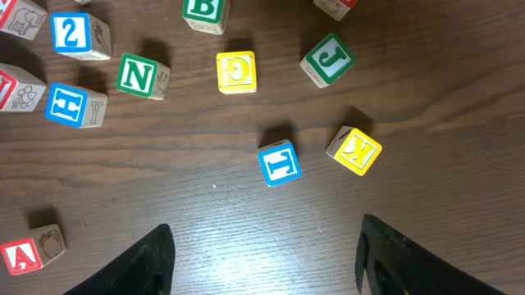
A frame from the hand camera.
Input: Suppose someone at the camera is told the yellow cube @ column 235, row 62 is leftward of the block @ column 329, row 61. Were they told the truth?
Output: yes
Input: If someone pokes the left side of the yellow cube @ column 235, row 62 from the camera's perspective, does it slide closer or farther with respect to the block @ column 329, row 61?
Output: closer
